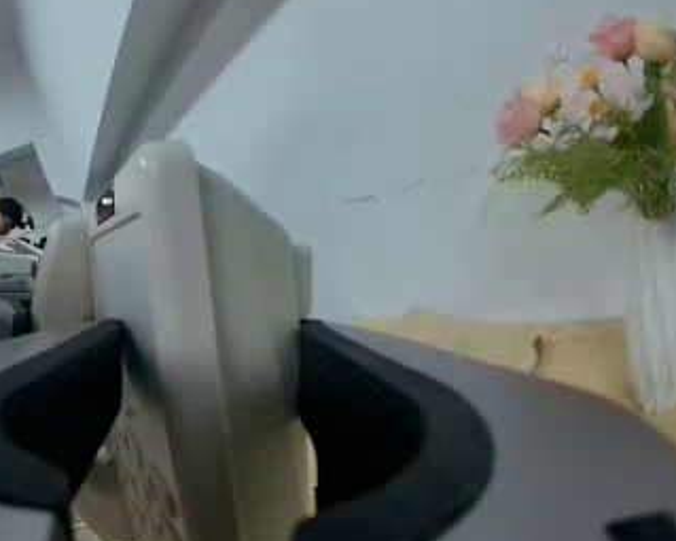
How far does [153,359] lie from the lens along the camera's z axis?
0.237 ft

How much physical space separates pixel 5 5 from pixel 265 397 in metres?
3.340

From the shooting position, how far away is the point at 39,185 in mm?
3385

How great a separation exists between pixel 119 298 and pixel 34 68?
2921 millimetres

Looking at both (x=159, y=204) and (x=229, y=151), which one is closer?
(x=159, y=204)

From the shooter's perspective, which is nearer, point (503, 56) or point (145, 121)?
point (503, 56)

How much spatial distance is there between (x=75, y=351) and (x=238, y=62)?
64.5 cm

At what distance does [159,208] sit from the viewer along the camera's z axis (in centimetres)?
6.4

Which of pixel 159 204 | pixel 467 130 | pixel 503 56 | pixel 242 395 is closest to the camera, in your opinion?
pixel 159 204

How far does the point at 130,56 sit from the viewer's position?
1.689 ft

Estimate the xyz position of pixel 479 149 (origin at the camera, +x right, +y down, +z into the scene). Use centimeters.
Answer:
(18.7, -13.9, 40.2)

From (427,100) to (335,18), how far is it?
176 mm

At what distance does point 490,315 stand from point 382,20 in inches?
18.01

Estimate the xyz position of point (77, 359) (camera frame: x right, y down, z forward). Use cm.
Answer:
(-5.7, 2.6, 6.1)

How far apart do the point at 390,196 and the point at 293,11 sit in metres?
0.336

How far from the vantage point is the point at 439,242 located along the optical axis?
523mm

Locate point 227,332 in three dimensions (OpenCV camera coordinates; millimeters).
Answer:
(-26, 16, 79)

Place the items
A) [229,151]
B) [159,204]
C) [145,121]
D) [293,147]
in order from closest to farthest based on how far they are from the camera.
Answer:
[159,204]
[293,147]
[229,151]
[145,121]

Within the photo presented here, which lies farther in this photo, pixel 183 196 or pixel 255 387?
pixel 255 387

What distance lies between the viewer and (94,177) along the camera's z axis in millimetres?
1490

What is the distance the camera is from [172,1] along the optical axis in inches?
16.28

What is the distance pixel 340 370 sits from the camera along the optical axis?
86 mm

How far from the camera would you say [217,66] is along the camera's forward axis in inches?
22.18
